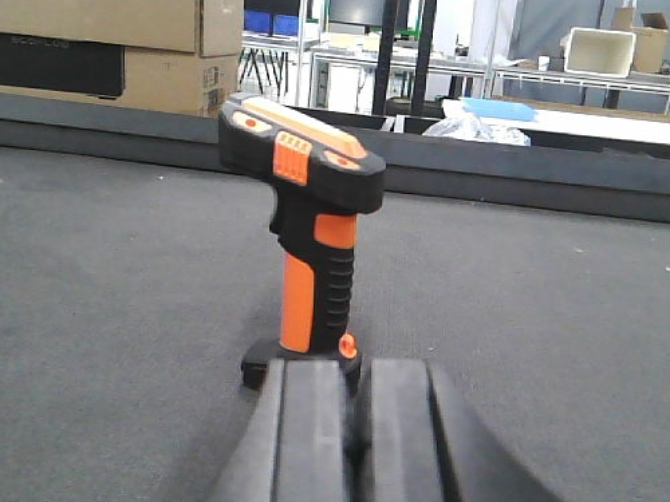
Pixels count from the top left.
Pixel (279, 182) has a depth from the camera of 37.2 centimetres.
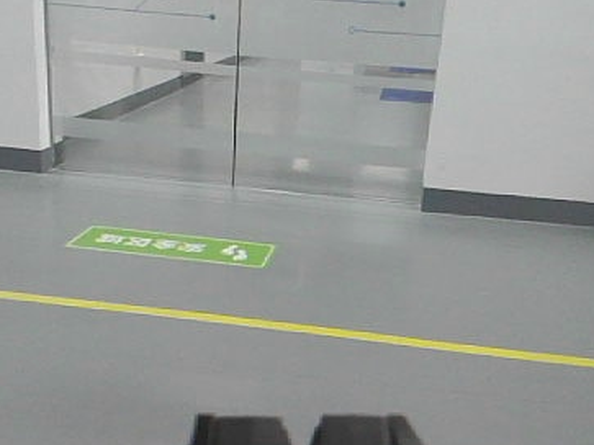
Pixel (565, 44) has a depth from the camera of 334.2 centimetres.
